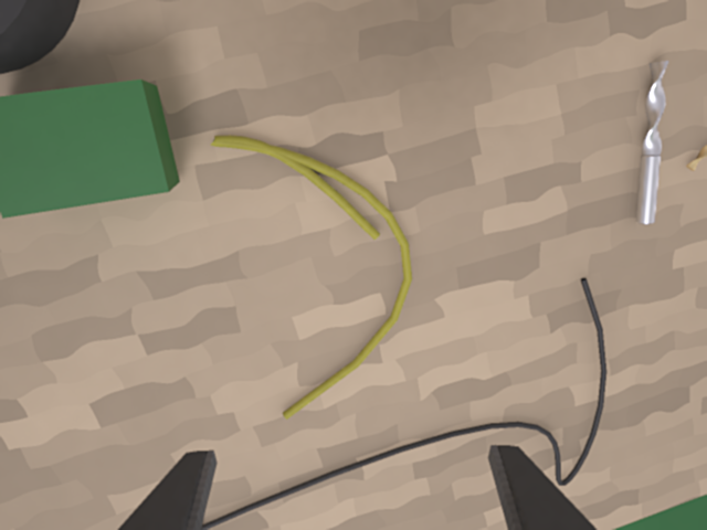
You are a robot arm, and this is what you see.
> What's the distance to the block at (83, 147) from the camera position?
I'd say 20.0 centimeters.
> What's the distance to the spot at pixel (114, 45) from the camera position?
I'd say 22.6 centimeters.
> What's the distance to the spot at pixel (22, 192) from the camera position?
I'd say 20.0 centimeters.
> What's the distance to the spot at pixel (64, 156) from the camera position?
I'd say 20.0 centimeters.
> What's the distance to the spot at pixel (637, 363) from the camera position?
I'd say 34.0 centimeters.
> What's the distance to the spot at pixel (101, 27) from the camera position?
I'd say 22.3 centimeters.
